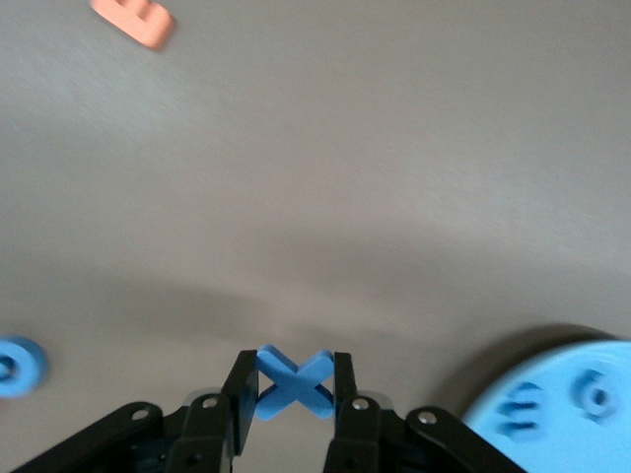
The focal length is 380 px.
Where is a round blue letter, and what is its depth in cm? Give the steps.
Position in the image: (15, 368)
Endpoints: (23, 338), (23, 394)
Apparent size = 394 - 338 = 56 px
Physical size ≈ 3.0 cm
Distance = focal length * physical size / apparent size = 380 * 3.0 / 56 = 20.4 cm
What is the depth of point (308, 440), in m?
0.239
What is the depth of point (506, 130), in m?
0.221
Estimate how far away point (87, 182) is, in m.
0.199
